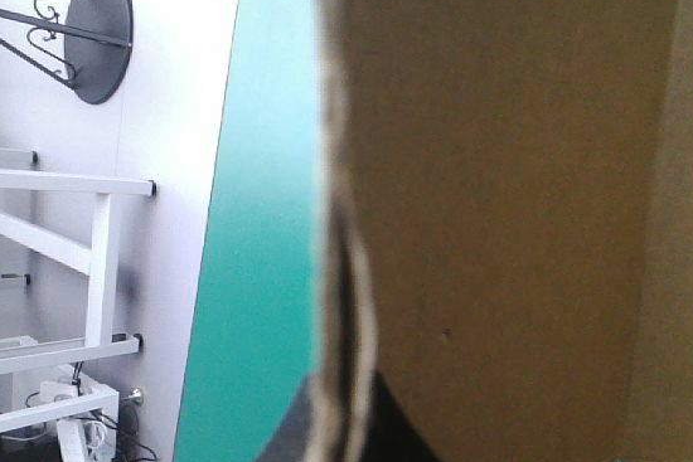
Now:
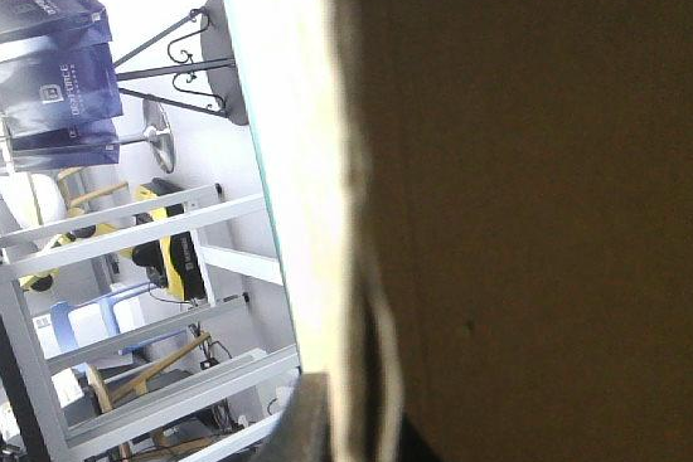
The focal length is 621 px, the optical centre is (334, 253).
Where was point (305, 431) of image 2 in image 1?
on the gripper
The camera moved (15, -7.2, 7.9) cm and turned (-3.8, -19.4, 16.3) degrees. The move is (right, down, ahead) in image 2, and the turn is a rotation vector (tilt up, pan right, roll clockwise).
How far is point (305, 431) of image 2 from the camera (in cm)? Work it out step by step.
Same point in image 1: it moves with the camera, so can't triangulate
Depth by eye ≈ 9.2 cm
